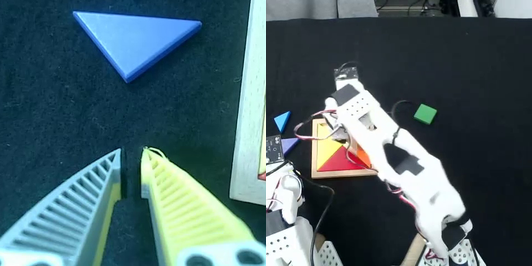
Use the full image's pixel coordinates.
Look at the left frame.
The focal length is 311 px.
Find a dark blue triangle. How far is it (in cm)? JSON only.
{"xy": [136, 41], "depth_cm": 15.2}
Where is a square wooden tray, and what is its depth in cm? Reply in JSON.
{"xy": [247, 121], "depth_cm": 14.4}
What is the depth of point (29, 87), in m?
0.160
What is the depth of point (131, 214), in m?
0.142
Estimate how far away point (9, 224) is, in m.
0.146
